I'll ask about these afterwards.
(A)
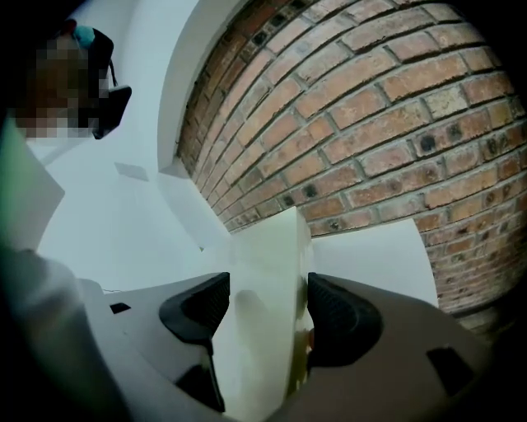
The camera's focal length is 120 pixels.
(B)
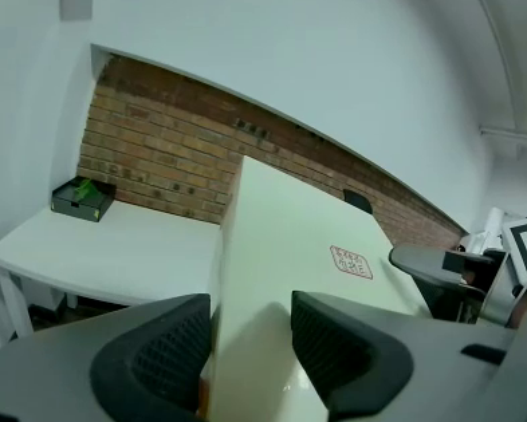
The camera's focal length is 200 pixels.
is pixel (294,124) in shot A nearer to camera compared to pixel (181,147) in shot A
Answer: yes
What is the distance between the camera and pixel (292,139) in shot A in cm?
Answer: 28.8 cm
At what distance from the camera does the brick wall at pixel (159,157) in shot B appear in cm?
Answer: 94.2 cm
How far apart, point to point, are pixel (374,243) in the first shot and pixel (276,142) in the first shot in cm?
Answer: 36.2 cm
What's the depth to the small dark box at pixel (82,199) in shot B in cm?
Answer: 64.6 cm
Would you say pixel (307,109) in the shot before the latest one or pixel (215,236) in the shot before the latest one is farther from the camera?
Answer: pixel (215,236) in the shot before the latest one
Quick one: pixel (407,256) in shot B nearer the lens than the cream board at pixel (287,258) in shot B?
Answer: no
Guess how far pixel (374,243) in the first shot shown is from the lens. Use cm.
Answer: 23.5 cm
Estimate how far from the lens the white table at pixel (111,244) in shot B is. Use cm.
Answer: 63.6 cm
